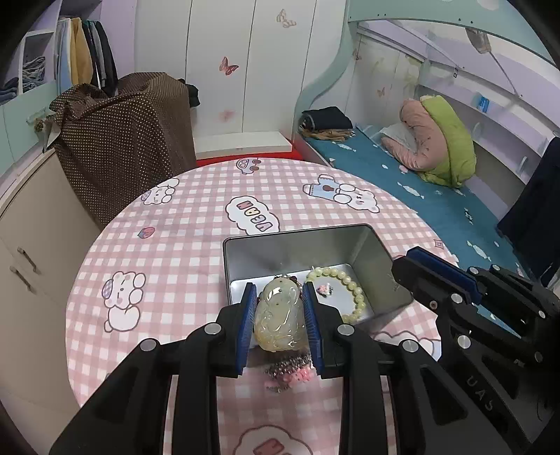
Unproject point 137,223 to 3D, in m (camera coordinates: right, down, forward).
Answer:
(-0.215, -0.016, 0.271)

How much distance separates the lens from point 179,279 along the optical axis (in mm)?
219

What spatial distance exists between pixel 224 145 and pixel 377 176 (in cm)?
93.6

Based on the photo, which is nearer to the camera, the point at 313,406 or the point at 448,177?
the point at 313,406

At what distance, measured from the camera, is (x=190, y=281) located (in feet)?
0.719

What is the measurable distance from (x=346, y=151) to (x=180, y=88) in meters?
1.007

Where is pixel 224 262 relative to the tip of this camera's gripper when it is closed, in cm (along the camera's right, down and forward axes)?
(-4.3, -1.3, 2.9)

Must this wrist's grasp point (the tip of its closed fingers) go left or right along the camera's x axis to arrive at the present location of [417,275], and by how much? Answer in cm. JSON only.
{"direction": "right", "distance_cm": 7.8}

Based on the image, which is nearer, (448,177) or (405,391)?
(405,391)

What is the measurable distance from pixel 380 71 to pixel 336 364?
6.418ft

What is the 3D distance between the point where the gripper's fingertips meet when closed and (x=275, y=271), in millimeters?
99

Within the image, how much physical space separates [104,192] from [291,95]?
1316mm

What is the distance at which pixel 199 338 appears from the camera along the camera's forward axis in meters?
0.070

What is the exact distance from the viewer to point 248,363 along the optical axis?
164 millimetres

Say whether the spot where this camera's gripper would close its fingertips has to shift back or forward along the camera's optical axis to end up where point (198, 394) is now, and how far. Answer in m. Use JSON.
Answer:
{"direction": "back", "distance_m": 0.085}

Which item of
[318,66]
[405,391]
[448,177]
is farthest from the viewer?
[318,66]

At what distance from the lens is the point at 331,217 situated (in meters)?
0.317

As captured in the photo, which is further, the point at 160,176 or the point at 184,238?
the point at 160,176

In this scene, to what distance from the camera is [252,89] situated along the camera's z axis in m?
1.216

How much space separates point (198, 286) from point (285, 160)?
317mm

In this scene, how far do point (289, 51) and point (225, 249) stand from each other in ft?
4.988

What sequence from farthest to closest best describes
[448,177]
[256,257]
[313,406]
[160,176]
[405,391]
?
1. [448,177]
2. [160,176]
3. [256,257]
4. [313,406]
5. [405,391]

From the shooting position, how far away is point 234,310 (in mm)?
95

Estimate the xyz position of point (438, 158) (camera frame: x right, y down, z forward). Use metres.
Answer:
(0.967, -0.474, 1.020)

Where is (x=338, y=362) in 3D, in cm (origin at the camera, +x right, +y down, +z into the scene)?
(2.0, 4.6, 6.6)

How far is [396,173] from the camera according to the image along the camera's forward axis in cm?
112.3

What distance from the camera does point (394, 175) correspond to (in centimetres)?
109.9
